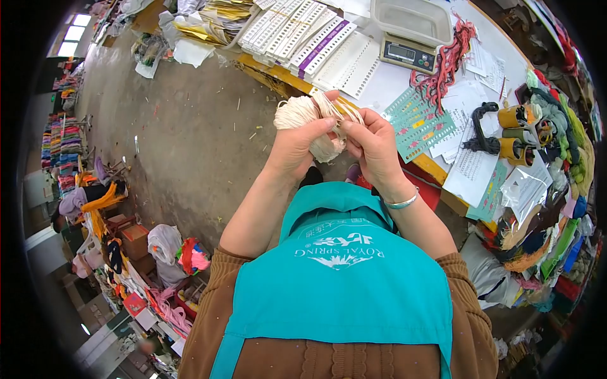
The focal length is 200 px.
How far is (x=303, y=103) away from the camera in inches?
10.04

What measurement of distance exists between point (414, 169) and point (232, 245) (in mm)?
749

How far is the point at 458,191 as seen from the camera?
0.586 m

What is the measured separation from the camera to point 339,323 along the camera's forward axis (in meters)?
0.140

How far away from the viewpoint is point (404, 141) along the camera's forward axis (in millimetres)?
598

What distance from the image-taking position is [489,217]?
0.578 meters

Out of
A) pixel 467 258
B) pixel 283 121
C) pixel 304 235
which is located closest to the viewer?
pixel 283 121

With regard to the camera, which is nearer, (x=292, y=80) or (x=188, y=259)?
(x=292, y=80)

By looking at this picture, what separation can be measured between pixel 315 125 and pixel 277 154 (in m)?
0.066

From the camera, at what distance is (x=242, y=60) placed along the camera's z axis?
636 mm

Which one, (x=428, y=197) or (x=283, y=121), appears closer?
(x=283, y=121)

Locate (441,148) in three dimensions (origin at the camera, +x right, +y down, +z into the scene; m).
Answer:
(0.445, -0.128, 0.571)

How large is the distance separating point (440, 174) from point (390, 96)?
0.326 metres

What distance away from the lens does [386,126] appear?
261mm

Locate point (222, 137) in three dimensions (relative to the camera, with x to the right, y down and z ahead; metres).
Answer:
(-0.739, -0.386, 1.415)

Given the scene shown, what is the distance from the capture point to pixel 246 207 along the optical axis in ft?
0.977

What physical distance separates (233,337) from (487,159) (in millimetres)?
897

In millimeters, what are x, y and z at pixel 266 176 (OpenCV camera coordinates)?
(-70, -13, 277)

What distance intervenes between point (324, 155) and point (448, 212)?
1.287 meters

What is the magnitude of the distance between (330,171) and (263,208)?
1066 mm

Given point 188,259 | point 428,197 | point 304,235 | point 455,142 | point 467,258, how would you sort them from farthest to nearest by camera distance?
point 188,259 > point 467,258 > point 428,197 > point 455,142 > point 304,235

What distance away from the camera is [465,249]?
117.3cm
